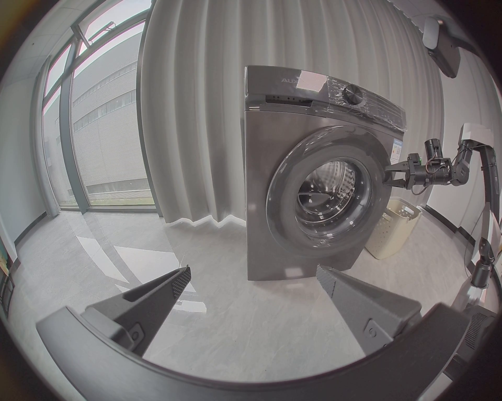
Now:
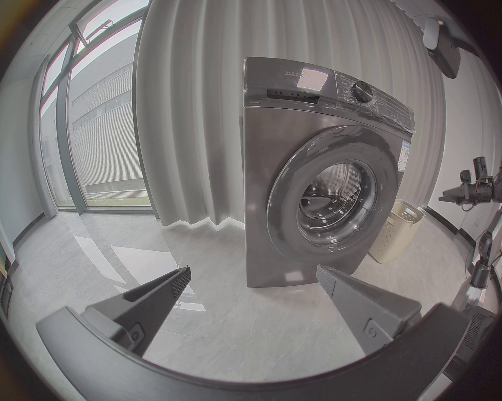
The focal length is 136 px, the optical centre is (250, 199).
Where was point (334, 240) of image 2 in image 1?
[331, 235]
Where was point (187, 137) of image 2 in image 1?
[190, 137]
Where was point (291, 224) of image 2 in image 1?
[288, 216]
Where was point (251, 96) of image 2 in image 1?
[252, 102]
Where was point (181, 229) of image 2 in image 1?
[184, 227]
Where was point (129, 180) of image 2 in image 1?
[131, 180]
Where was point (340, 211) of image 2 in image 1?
[337, 207]
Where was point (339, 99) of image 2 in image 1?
[330, 102]
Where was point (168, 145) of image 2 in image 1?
[172, 145]
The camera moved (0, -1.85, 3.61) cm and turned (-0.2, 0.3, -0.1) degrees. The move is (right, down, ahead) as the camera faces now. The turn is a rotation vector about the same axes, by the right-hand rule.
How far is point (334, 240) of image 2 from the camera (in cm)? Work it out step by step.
In image 1: (331, 235)
Lens distortion: too large to triangulate
Depth ≈ 44.7 cm
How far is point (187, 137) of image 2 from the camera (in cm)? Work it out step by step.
In image 1: (190, 137)
Lens distortion: too large to triangulate
Depth ≈ 75.1 cm
